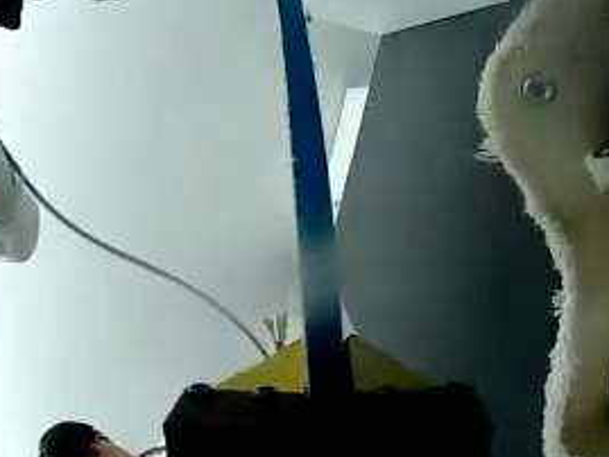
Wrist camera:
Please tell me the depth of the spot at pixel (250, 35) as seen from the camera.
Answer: Around 140.3 cm
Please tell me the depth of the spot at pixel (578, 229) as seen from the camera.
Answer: Around 13.1 cm
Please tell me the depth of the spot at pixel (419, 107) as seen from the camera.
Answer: Around 45.7 cm
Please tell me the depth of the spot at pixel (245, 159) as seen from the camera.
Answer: Around 151.1 cm
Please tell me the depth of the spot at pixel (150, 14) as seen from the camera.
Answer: Around 135.2 cm
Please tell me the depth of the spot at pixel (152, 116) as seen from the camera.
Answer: Around 144.3 cm
